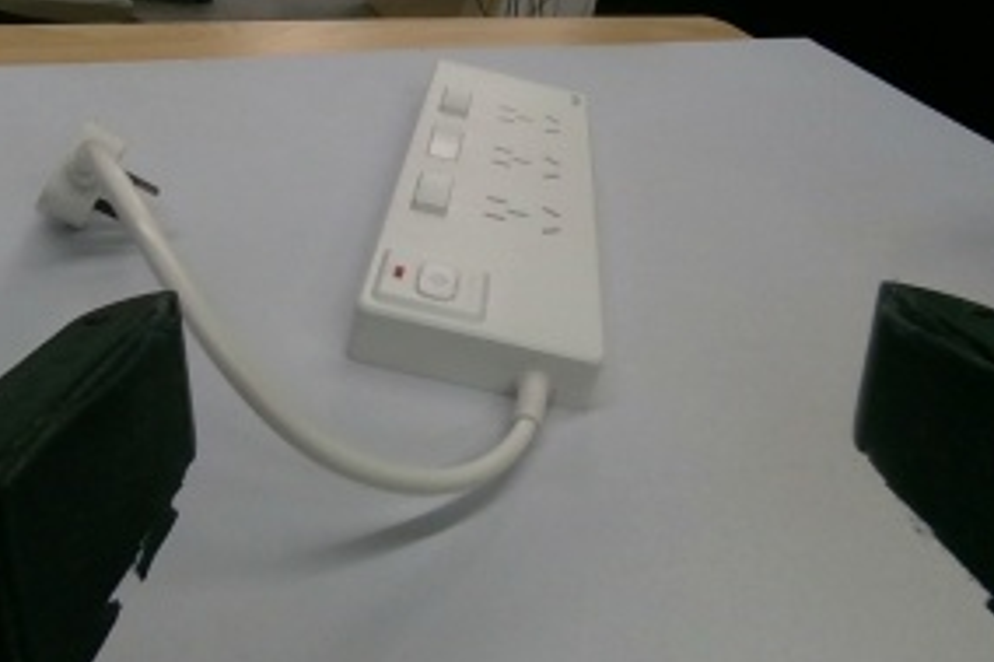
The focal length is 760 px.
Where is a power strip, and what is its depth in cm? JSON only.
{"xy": [477, 302], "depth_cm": 26.0}
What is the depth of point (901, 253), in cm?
40.5
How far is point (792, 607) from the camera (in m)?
0.219
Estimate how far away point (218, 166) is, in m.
0.337
